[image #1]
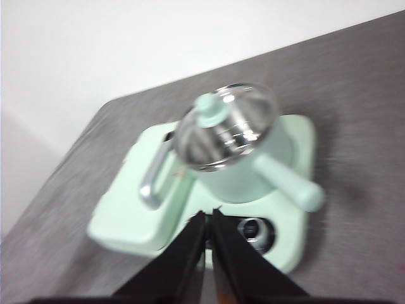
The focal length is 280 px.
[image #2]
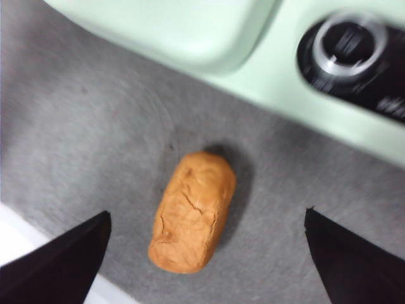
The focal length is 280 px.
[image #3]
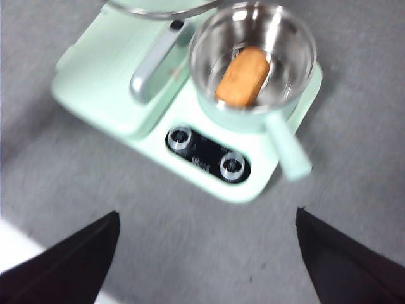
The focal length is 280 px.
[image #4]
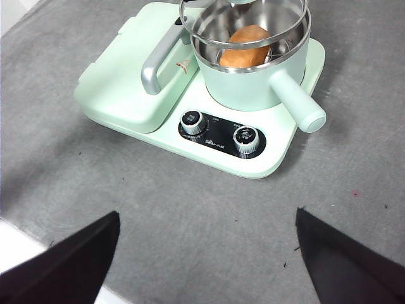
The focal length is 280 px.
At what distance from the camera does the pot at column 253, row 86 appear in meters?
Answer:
0.365
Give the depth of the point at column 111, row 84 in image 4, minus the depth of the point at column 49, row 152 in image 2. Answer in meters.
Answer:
0.161
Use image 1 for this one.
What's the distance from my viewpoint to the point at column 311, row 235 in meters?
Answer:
0.378
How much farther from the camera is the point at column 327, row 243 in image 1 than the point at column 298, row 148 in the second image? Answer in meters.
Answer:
0.141
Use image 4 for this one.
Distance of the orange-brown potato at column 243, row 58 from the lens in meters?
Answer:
0.357
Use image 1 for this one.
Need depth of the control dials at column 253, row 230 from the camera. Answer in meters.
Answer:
0.341
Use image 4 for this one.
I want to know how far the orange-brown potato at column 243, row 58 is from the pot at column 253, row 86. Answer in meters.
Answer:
0.037
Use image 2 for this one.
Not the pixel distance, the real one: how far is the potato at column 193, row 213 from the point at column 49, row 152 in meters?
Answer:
0.187
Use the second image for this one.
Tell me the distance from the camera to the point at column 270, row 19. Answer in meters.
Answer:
0.174
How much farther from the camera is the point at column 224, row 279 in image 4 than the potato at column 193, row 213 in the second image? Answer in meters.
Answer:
0.167
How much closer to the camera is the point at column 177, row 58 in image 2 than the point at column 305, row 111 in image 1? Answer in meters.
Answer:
0.364
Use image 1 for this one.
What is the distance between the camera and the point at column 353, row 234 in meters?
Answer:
0.353
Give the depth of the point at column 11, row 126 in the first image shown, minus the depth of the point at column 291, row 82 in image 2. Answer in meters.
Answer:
1.230
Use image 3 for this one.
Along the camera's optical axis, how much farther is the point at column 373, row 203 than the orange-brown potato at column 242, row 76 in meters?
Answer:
0.079
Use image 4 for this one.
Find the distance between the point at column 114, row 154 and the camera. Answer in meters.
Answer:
0.499
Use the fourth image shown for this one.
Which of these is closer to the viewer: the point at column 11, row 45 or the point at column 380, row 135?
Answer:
point at column 380, row 135
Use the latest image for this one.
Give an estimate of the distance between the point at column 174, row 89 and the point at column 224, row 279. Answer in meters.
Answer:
0.277
